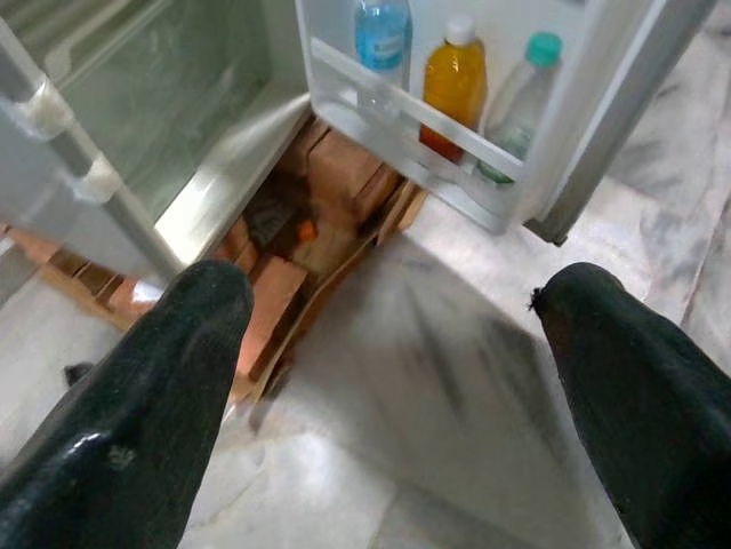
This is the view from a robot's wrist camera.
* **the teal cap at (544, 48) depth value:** 16.6 inches
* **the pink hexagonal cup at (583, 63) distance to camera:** Pink hexagonal cup not found
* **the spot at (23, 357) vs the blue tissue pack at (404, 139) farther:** Not found
